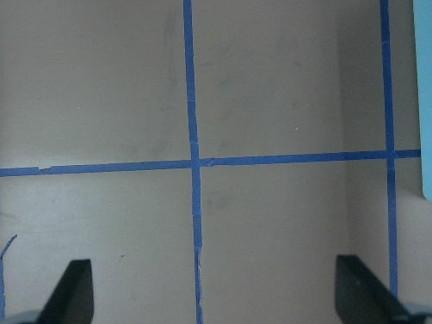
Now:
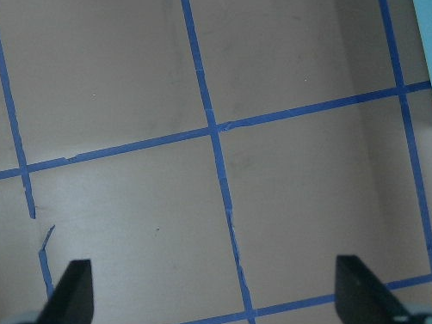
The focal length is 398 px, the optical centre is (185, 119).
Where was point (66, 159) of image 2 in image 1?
[40, 169]
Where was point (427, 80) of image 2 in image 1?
[417, 148]
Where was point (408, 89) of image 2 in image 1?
[397, 155]
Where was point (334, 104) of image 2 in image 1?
[321, 157]
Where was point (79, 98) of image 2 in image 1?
[63, 109]
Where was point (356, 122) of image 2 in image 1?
[340, 179]
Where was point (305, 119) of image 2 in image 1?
[290, 168]
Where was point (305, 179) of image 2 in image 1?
[280, 228]
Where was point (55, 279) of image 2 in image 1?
[8, 290]
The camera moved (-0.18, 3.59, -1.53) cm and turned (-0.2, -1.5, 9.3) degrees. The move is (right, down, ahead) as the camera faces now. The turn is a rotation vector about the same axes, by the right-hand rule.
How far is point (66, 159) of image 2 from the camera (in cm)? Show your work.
Same point in image 1: (40, 169)
Lens distortion: small
Without the rotation = (40, 169) rotated by (0.2, 1.5, -9.3) degrees = (61, 189)
Shift in y = 189 - 159 = 30 px
Pixels from centre = 189 - 119 = 70 px
Depth = (focal length * move down - pixels from centre * move ahead) / shift = (398 * 3.59 - 70 * (-1.53)) / 30 = (1428.82 - (-107.1)) / 30 = 1535.92 / 30 = 51.2 cm
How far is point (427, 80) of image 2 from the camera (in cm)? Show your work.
Same point in image 1: (417, 148)
Lens distortion: small
Without the rotation = (417, 148) rotated by (0.2, 1.5, -9.3) degrees = (433, 108)
Shift in y = 108 - 80 = 28 px
Pixels from centre = 108 - 119 = -11 px
Depth = (focal length * move down - pixels from centre * move ahead) / shift = (398 * 3.59 - (-11) * (-1.53)) / 28 = (1428.82 - 16.83) / 28 = 1411.99 / 28 = 50.4 cm
